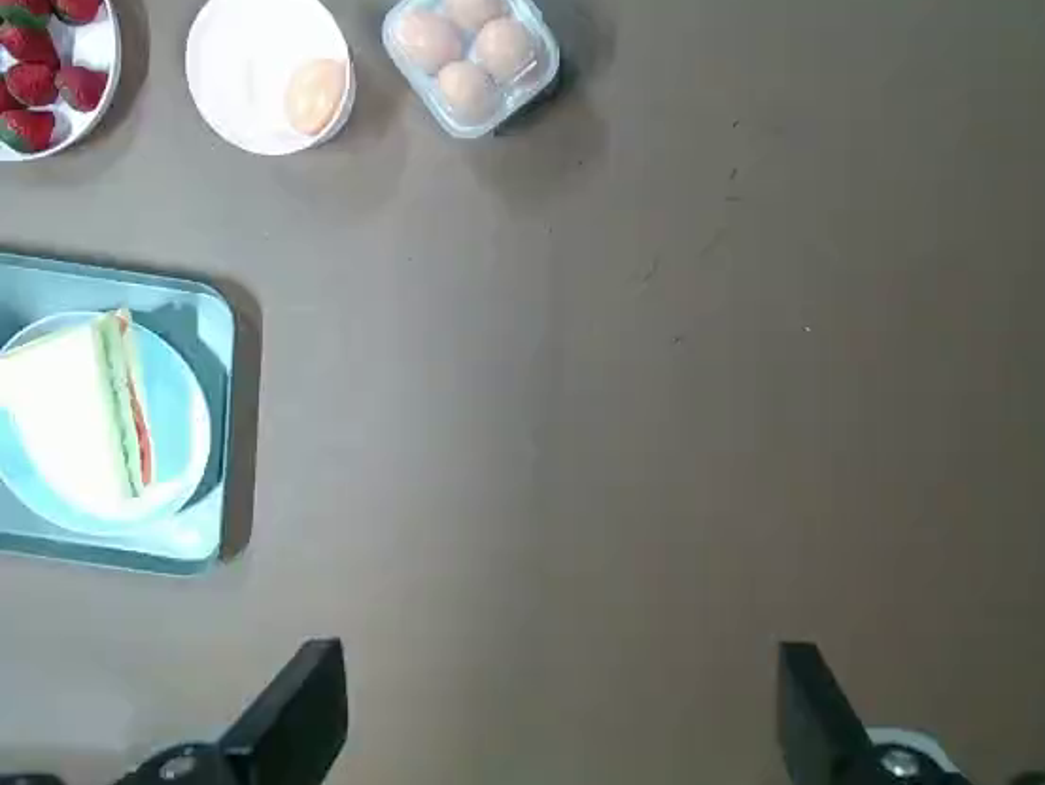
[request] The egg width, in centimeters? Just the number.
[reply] 4.2
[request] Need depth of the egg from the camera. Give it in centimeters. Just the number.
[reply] 53.1
